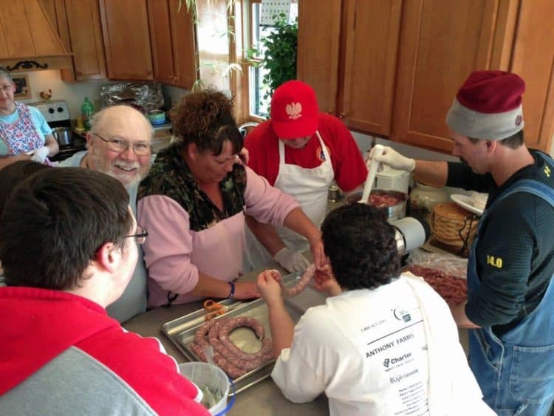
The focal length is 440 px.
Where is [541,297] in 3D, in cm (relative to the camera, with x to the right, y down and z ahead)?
(77, 26, 129)

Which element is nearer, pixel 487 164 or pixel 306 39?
pixel 487 164

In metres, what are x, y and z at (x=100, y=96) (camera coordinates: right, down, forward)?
(-1.86, -1.18, 4.68)

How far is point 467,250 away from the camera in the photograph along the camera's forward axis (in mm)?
1999

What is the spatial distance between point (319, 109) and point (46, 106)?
2.96m

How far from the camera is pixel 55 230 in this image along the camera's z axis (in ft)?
2.31

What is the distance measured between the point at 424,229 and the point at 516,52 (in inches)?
35.5

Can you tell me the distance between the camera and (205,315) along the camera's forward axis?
1.49m

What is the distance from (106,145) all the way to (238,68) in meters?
2.60

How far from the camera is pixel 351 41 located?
2.40 metres

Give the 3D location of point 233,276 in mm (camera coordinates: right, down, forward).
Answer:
(-178, 278, 1793)

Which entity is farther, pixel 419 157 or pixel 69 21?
pixel 69 21

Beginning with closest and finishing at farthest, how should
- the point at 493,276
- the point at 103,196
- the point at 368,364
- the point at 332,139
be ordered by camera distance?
the point at 103,196
the point at 368,364
the point at 493,276
the point at 332,139

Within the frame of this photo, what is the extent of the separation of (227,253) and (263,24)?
252 cm

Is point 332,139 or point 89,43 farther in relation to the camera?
point 89,43

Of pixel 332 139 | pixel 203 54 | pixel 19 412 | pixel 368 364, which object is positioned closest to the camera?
pixel 19 412

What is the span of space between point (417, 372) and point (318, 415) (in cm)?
29

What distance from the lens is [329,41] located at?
2.52m

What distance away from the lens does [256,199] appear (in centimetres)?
185

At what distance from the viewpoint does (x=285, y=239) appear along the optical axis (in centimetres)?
233

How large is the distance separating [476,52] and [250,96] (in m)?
2.51

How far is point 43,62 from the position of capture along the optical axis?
12.0 feet

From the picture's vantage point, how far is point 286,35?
9.90 feet
